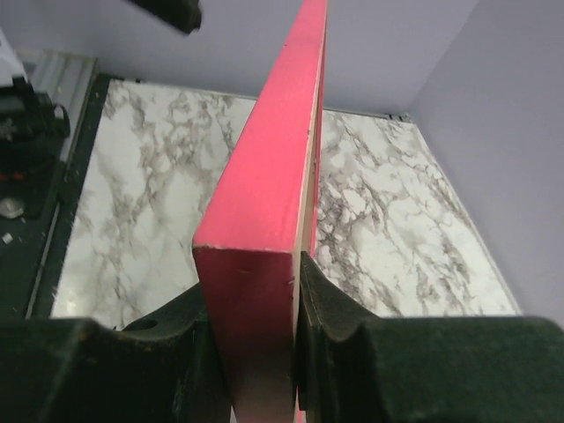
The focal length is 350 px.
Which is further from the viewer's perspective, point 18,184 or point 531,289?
point 531,289

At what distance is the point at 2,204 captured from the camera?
455mm

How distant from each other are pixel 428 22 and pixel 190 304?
0.841 m

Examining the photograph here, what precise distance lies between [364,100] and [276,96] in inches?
32.16

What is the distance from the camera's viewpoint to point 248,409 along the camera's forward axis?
10.4cm

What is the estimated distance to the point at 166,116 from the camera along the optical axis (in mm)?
649

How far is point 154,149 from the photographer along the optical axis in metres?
0.593

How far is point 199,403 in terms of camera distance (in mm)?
66

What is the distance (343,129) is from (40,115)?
561mm

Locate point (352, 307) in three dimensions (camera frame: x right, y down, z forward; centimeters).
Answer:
(1.7, 2.3, 8.5)

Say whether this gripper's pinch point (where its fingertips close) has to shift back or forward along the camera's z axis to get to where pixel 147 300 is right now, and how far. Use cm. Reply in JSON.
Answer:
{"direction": "forward", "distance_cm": 29.1}

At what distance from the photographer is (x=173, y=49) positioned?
0.692 metres

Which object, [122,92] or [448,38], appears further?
[448,38]

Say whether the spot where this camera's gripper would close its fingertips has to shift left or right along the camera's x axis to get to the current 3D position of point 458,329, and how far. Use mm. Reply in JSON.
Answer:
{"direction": "right", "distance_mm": 23}

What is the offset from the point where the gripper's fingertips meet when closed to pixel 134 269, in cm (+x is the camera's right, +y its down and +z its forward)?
(-19.4, 5.5, 31.1)

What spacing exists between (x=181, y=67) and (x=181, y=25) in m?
0.681

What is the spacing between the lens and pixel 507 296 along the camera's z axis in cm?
61.0

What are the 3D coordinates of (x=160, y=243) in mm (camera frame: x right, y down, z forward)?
(-176, 43, 492)

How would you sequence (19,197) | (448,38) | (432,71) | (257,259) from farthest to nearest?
(432,71) → (448,38) → (19,197) → (257,259)

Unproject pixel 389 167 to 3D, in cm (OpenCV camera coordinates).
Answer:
(22.3, -9.7, 73.7)

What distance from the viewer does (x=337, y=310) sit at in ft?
0.273

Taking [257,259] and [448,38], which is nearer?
[257,259]

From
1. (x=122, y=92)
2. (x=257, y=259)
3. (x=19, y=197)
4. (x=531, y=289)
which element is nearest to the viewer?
(x=257, y=259)

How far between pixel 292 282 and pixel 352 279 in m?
0.491

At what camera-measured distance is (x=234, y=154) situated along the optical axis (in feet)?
0.291

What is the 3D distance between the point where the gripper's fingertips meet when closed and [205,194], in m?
0.436

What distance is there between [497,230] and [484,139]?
184 millimetres
